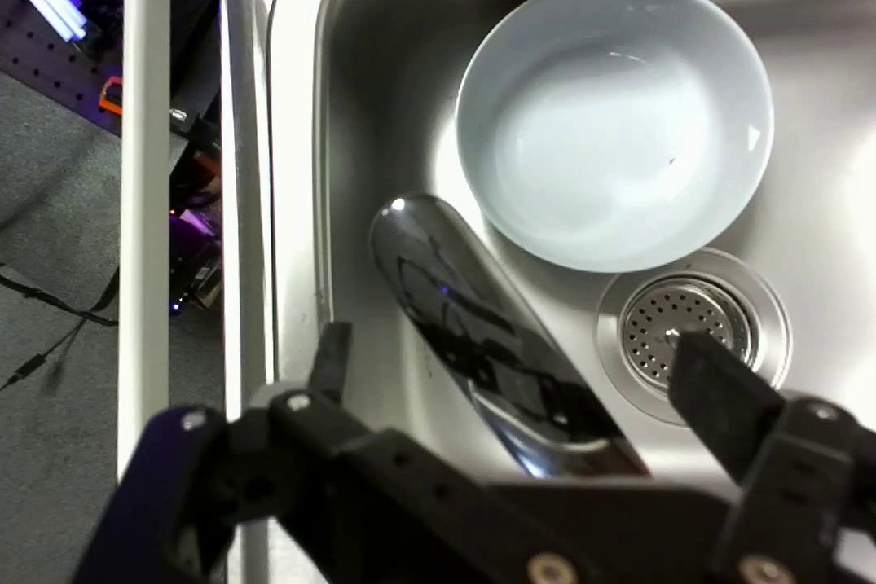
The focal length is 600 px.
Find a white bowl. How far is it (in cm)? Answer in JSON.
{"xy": [616, 152], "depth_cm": 40.9}
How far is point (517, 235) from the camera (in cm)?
38.8
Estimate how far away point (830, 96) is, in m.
0.390
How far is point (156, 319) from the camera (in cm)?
24.6
